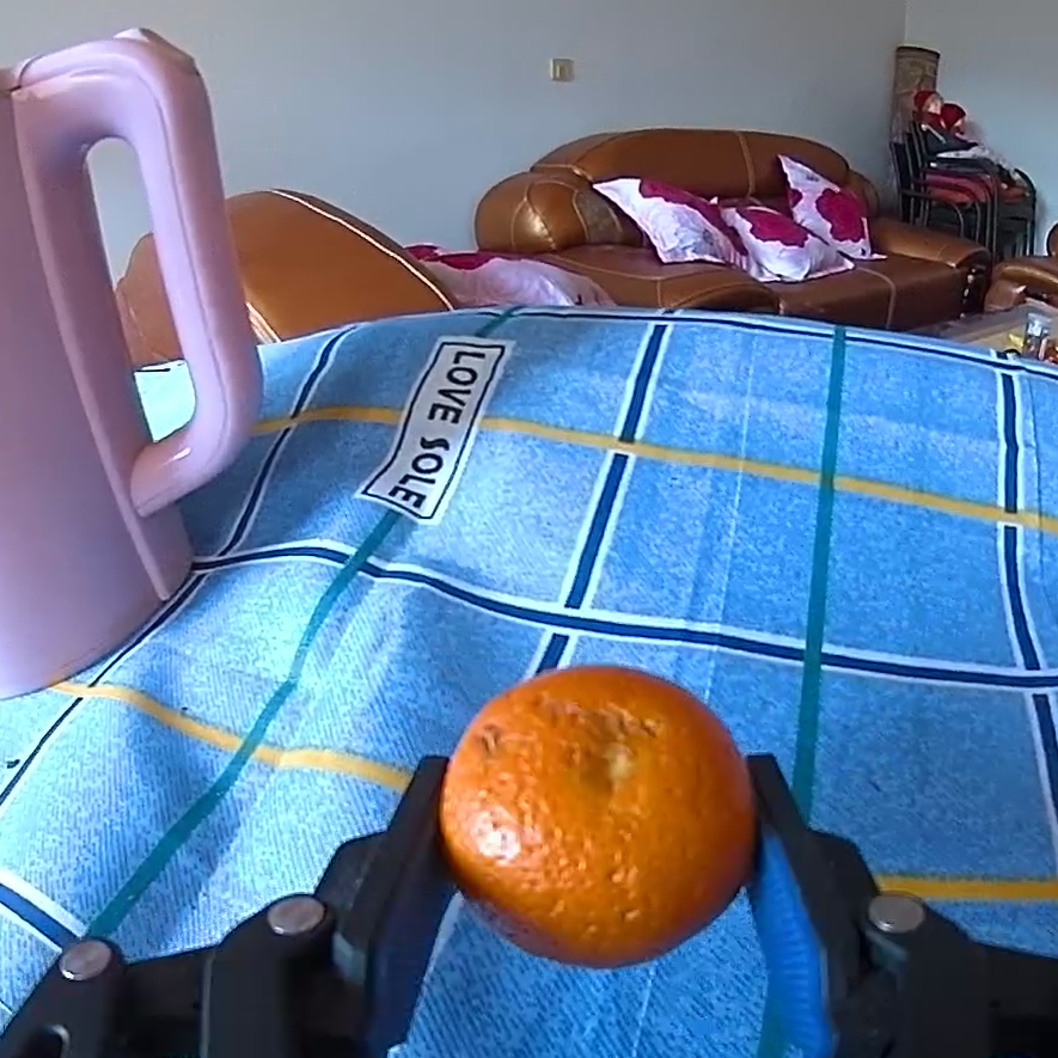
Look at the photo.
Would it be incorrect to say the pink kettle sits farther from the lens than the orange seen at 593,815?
no

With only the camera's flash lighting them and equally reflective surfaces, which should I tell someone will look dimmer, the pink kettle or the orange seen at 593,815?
the pink kettle

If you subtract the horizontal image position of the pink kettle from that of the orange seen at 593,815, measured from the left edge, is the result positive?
yes

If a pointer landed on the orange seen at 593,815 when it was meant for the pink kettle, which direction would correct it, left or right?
left

